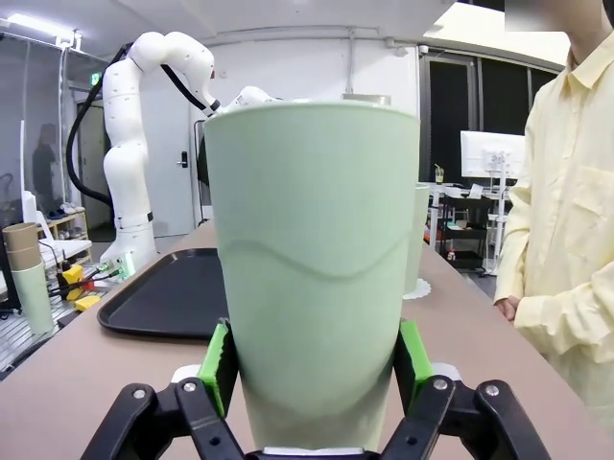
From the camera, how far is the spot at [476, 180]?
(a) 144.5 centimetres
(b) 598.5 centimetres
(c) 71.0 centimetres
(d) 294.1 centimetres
d
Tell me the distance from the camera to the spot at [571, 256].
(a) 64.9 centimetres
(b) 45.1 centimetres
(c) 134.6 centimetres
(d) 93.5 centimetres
b
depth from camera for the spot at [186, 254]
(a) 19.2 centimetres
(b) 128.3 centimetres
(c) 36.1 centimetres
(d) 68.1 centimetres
d
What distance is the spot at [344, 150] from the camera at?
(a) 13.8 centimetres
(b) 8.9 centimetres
b
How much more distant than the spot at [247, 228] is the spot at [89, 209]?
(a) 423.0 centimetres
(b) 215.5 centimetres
a
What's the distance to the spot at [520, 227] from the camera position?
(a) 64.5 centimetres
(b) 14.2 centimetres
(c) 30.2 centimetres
a
